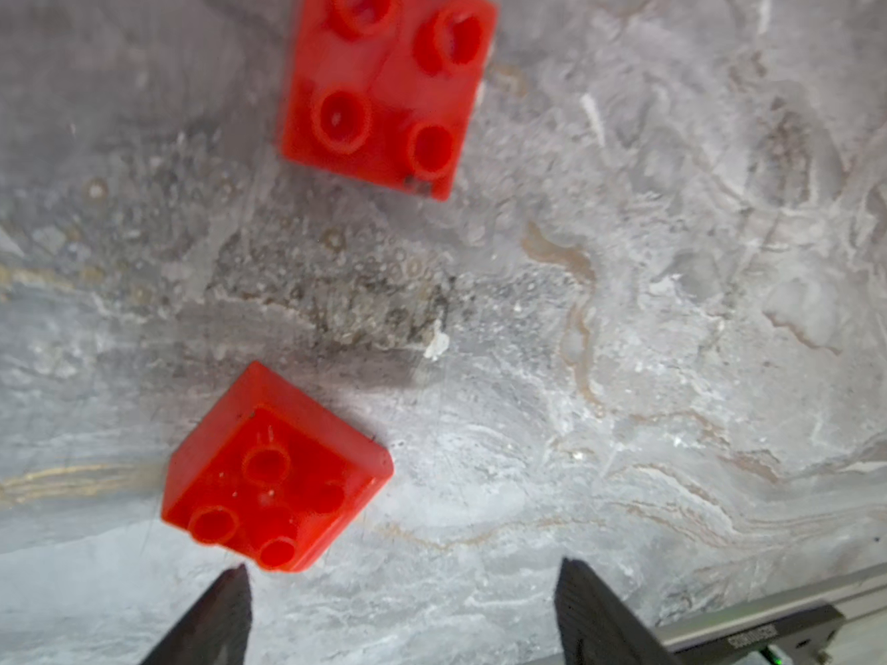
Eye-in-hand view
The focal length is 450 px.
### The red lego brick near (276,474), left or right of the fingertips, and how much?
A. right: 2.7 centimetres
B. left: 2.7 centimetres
B

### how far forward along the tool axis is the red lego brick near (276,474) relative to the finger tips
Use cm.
1.0 centimetres.

